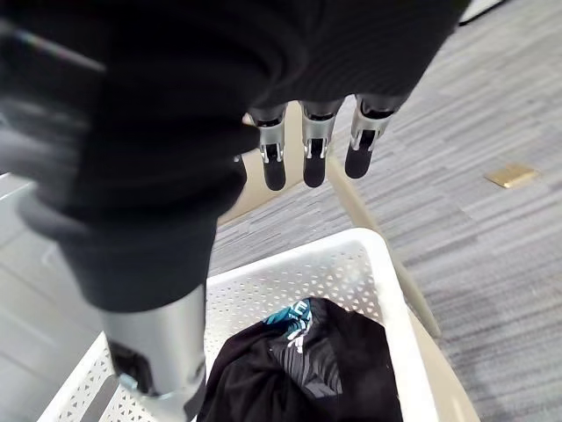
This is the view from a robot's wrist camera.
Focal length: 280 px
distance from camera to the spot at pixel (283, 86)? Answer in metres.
roughly 0.070 m
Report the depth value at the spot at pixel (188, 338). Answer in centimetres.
roughly 8.0 cm
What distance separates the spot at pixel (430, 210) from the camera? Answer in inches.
roughly 36.2 in
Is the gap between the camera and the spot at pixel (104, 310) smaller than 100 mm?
yep
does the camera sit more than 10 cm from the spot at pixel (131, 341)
nope
